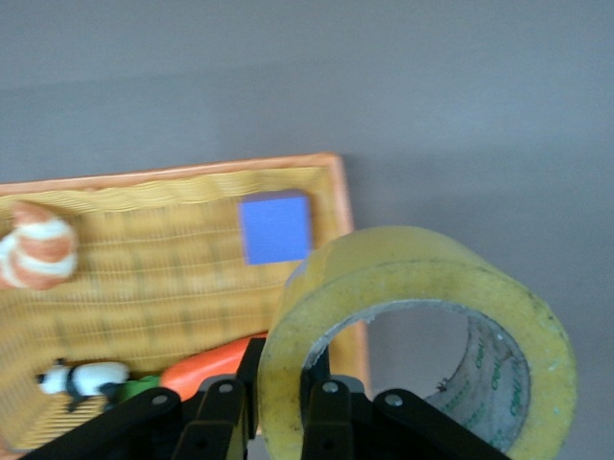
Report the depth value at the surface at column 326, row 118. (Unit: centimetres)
around 39.6 centimetres

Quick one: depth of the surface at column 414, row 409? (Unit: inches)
around 4.2 inches

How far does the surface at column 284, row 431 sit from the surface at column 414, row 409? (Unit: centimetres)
around 5.4 centimetres

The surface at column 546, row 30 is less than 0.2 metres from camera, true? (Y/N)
N

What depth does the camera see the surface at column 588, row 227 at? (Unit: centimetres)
around 44.3 centimetres

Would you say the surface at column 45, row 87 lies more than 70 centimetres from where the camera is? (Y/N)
N

